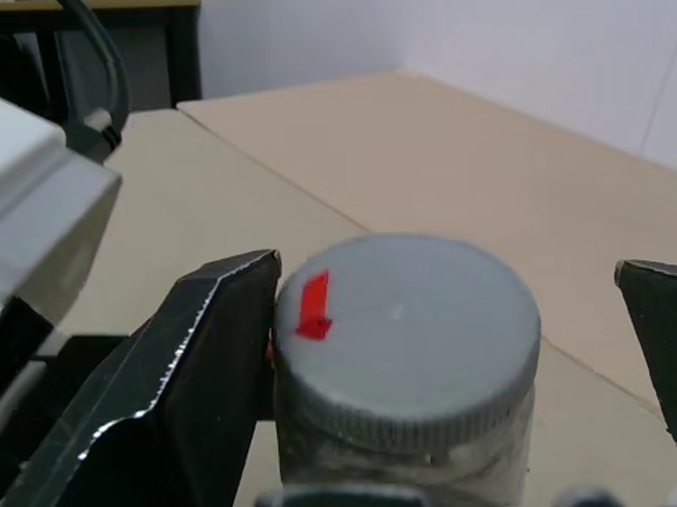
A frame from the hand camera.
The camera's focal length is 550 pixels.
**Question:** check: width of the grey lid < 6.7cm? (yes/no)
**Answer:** Yes

